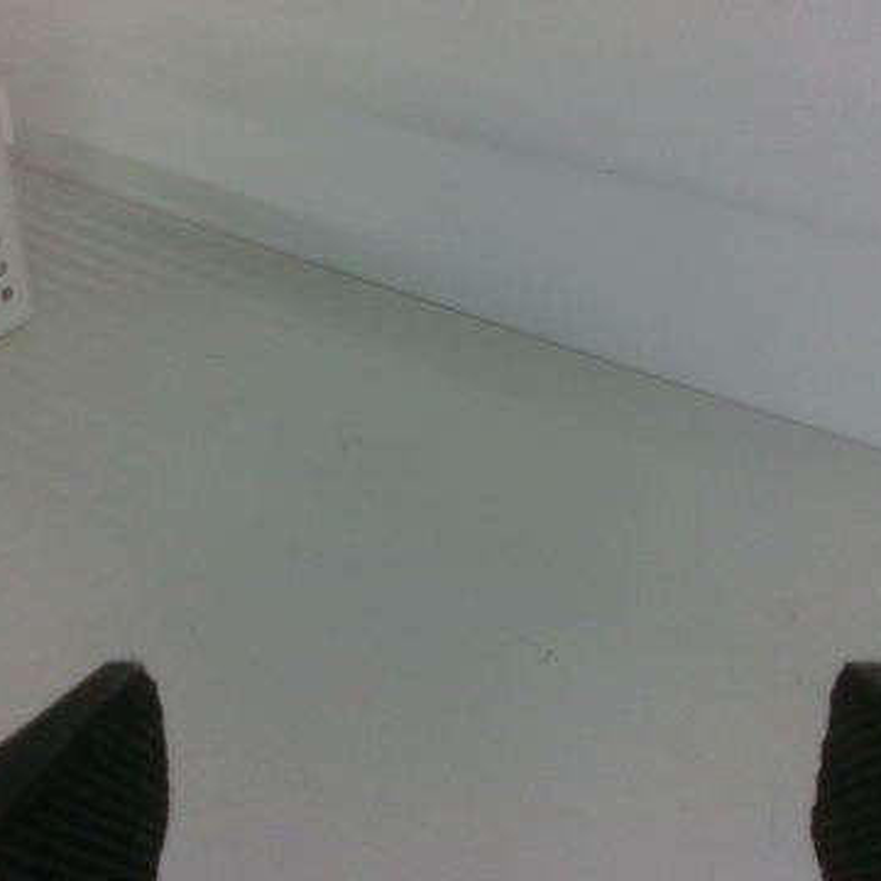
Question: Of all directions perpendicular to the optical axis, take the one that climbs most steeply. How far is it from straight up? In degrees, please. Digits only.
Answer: 38

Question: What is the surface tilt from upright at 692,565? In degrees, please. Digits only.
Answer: 90

